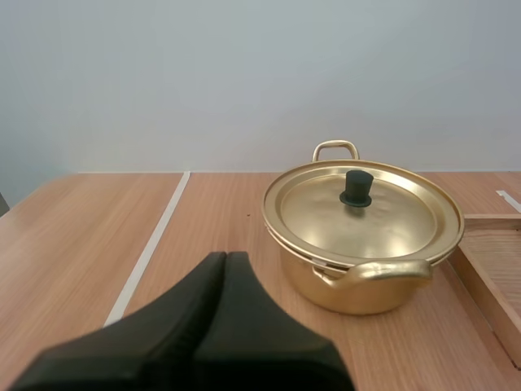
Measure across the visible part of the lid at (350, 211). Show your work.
Actual size ~ 16.9 cm
Endpoints: (278, 177), (444, 256)
Apparent size = sqrt((444 - 278)**2 + (256 - 177)**2) = 184 px
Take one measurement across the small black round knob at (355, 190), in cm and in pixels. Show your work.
Actual size ~ 3.1 cm
Endpoints: (355, 206), (357, 170)
Apparent size = sqrt((357 - 355)**2 + (206 - 170)**2) = 36 px
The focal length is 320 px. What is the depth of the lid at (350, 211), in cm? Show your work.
Distance from the camera = focal length * actual size / apparent size = 320 * 16.9 / 184 = 29.4 cm
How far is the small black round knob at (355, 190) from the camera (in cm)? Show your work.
Distance from the camera = focal length * actual size / apparent size = 320 * 3.1 / 36 = 27.6 cm
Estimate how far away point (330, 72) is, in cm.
41.9
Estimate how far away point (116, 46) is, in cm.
41.2
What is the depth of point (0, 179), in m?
0.53
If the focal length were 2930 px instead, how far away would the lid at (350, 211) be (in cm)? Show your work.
Distance from the camera = focal length * actual size / apparent size = 2930 * 16.9 / 184 = 269.1 cm
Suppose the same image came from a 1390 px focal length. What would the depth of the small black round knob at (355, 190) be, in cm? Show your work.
Distance from the camera = focal length * actual size / apparent size = 1390 * 3.1 / 36 = 119.7 cm
